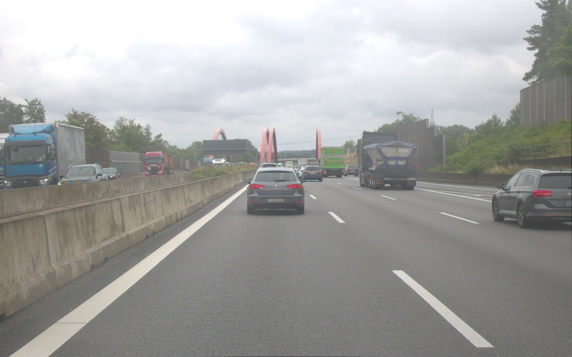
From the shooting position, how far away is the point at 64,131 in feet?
186

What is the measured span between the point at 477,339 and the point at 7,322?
433cm

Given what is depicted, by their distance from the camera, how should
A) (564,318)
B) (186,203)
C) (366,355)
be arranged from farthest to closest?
(186,203)
(564,318)
(366,355)

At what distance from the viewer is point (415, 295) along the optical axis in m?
11.8

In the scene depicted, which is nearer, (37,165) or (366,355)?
(366,355)

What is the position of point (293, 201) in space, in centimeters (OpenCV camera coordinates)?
(26, 73, 2814)

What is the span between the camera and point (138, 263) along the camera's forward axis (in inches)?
593

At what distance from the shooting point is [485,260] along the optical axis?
1608 centimetres

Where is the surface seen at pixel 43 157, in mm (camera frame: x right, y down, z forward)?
(-12798, -934, 54419)

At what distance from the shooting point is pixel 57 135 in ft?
180

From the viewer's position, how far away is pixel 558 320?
10.0m

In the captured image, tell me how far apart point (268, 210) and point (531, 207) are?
8.61m

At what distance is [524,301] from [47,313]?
521cm

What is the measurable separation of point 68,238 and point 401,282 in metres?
4.24

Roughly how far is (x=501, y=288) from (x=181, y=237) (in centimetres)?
912

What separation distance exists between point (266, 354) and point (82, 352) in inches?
57.5

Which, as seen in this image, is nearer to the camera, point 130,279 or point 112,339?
point 112,339

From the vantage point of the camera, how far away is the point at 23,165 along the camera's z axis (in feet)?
178

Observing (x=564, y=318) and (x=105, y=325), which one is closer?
(x=105, y=325)

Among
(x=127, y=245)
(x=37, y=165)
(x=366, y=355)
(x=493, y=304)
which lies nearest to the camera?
(x=366, y=355)

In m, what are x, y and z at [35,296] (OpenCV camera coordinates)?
(-2.59, 1.26, 10.64)

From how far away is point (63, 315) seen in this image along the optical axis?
999 cm

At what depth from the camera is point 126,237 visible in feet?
55.4
